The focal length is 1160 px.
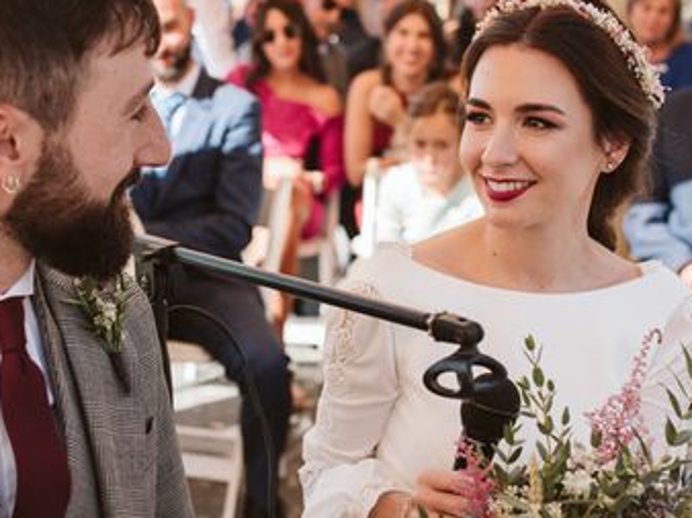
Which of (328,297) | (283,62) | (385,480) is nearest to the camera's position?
(328,297)

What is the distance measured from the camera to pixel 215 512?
4.35m

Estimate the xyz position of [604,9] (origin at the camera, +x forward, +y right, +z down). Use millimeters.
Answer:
(2534, 554, -537)

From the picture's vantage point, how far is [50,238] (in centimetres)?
155

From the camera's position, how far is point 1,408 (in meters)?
1.53

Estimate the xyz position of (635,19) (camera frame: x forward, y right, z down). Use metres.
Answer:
(6.11, 1.49, -1.24)

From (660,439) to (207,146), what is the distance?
102 inches

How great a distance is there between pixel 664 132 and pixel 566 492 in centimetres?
320

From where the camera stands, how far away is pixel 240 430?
4239 millimetres

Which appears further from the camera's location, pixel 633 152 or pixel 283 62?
pixel 283 62

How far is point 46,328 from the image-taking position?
165 centimetres

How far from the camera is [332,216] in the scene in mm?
5716

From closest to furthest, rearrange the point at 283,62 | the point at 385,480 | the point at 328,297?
the point at 328,297 → the point at 385,480 → the point at 283,62

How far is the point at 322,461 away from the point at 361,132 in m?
3.77

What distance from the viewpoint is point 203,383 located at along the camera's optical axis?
18.1 feet

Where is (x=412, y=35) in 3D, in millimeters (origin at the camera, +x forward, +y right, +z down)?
(5903, 334, -1130)

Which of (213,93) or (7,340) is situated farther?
(213,93)

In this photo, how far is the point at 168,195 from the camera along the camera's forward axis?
443 cm

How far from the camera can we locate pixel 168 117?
4.47m

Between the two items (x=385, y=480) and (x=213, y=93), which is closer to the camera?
(x=385, y=480)

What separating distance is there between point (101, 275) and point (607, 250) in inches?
50.7

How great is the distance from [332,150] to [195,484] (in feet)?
6.56

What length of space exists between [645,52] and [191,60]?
2510 mm
